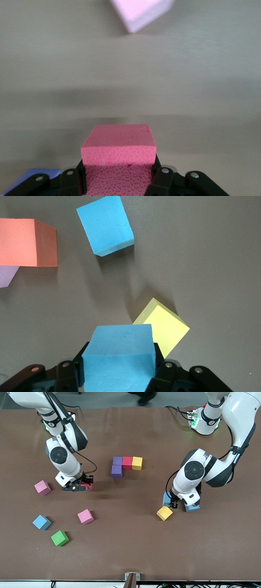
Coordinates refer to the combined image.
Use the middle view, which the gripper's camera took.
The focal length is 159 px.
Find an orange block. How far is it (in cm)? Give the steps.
Position in the image: (26, 242)
Edge pixels: (29, 218), (29, 266)
Apparent span = 266 - 218 = 48 px
True span ≈ 6.1 cm
Distance = focal length · true span / apparent span = 159 · 6.1 / 48 = 20.2 cm
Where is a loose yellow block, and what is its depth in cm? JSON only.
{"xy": [163, 328], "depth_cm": 23.1}
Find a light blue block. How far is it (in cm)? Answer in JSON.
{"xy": [120, 352], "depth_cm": 12.3}
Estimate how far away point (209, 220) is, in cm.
26.0
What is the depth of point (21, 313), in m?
0.290
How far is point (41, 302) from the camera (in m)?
0.287
